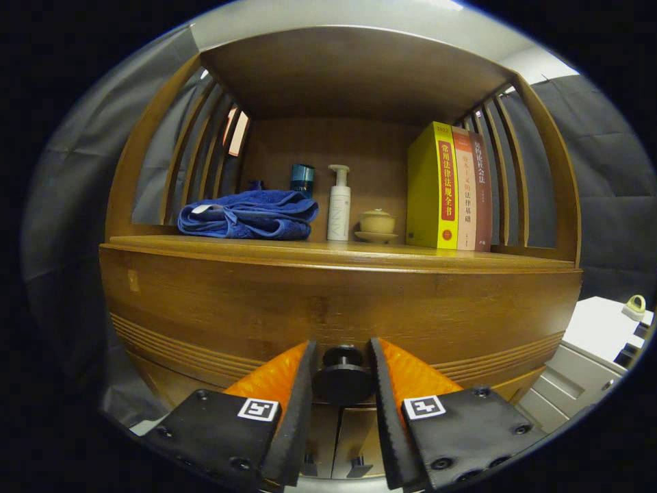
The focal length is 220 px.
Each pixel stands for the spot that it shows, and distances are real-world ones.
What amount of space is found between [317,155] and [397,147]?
25.5 cm

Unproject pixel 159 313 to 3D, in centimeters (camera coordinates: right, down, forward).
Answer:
(-14.8, 6.3, 14.4)

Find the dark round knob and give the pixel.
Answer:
(342, 375)

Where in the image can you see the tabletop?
(338, 255)

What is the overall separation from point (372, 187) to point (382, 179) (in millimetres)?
47

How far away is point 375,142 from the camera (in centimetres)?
63.5

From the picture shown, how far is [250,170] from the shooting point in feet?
2.151

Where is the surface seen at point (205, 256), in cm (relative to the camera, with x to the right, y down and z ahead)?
(-8.4, 0.7, 13.8)

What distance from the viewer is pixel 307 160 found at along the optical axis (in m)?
0.651

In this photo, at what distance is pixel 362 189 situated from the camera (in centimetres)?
65.8

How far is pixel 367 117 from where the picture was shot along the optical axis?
0.623m

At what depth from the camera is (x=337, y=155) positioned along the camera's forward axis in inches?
25.44

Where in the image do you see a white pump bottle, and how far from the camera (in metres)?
(339, 205), 0.607 metres

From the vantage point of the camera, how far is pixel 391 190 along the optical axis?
25.72 inches

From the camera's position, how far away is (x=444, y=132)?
411mm

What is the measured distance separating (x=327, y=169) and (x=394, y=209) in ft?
0.820

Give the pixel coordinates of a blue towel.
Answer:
(249, 215)

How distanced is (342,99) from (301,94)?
12.3cm
